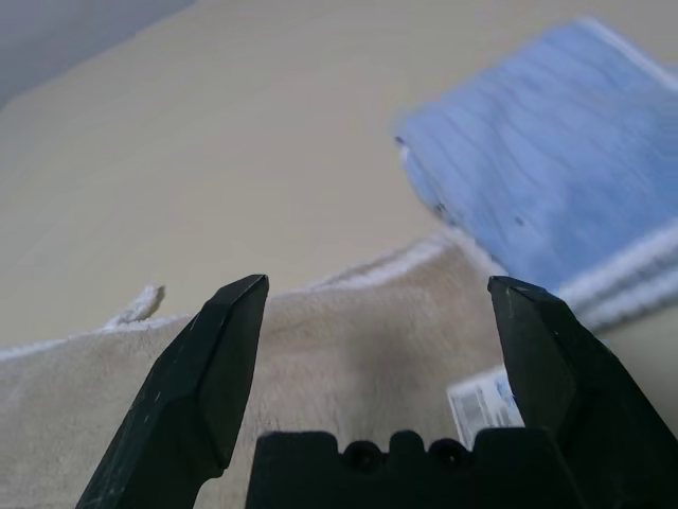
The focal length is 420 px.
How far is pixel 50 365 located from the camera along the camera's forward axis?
0.884 feet

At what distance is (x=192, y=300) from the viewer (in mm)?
265

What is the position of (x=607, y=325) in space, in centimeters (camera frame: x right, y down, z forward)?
(9.4, 2.4, 14.1)

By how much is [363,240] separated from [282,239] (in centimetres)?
5.8

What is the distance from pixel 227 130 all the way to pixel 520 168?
0.985 ft

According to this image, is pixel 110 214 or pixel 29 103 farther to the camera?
pixel 29 103

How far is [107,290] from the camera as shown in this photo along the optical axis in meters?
0.307

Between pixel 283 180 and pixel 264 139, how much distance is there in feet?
0.241

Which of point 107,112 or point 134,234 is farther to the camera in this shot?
point 107,112

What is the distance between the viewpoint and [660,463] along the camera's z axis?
0.061 metres

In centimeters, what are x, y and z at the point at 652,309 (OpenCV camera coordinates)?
(10.6, 1.8, 13.7)

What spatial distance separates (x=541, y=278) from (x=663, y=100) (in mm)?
99

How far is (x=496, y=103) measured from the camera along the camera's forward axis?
8.56 inches

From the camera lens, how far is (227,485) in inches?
6.86

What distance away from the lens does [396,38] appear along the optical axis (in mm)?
395

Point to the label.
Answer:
(486,399)

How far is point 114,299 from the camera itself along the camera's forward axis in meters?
0.297

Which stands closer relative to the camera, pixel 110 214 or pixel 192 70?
pixel 110 214
